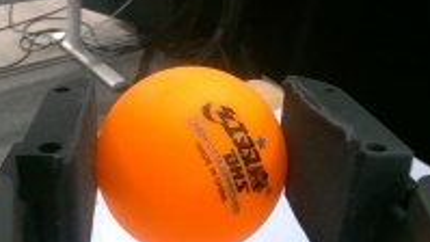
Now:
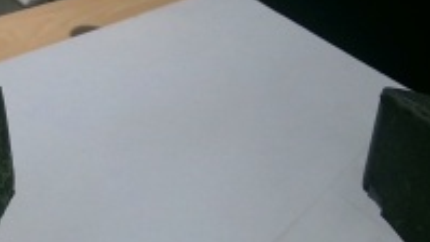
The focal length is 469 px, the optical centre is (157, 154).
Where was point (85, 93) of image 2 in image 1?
hidden
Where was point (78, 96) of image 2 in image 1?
hidden
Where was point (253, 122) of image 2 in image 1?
out of view
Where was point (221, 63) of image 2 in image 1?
hidden
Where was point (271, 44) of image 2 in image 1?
hidden
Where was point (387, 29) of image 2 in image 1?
out of view
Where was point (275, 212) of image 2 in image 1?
out of view
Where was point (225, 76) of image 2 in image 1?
hidden
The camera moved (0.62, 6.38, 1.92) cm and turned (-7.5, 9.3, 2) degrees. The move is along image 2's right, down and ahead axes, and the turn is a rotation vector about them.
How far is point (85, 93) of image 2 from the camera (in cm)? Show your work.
Match in image 1: hidden, so can't triangulate
Depth ≈ 44.5 cm
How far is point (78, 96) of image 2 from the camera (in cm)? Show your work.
Match in image 1: hidden, so can't triangulate
Depth ≈ 44.1 cm
